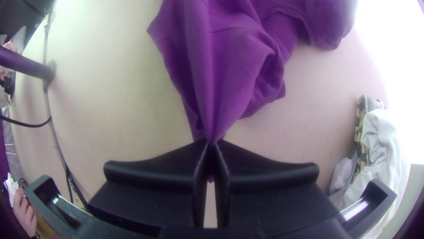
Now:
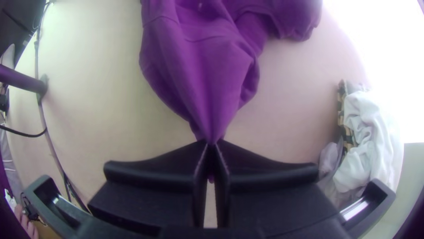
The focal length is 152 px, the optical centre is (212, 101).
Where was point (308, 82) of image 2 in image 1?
[331, 94]
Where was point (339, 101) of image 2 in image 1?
[358, 116]
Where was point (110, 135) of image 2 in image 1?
[118, 131]
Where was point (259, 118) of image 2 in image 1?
[281, 128]
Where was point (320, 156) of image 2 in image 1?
[334, 171]
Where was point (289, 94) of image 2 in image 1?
[313, 105]
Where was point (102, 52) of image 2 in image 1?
[116, 39]
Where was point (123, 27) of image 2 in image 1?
[141, 14]
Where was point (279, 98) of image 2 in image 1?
[303, 109]
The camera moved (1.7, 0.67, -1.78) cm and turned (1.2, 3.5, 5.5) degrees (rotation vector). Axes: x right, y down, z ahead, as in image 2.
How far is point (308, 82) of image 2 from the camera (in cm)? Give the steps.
Match in image 1: (331, 94)
Lens distortion: too large to triangulate
Depth ≈ 22.0 cm
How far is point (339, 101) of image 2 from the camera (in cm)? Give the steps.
Match in image 1: (358, 116)
Lens distortion: too large to triangulate
Depth ≈ 21.9 cm
